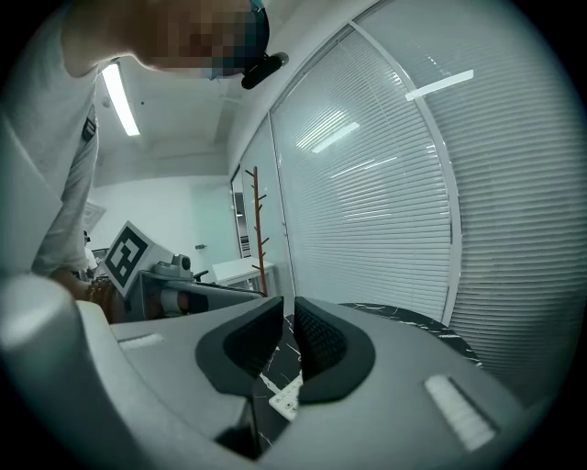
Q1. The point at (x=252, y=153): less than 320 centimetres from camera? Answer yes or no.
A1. Yes.

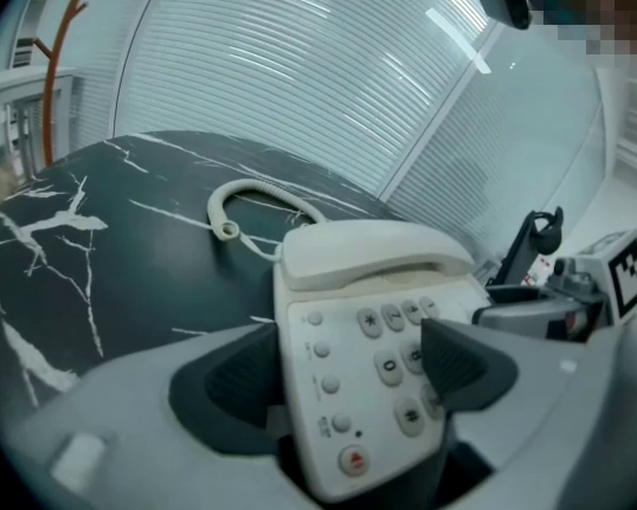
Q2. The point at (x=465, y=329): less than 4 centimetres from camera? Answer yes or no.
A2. No.

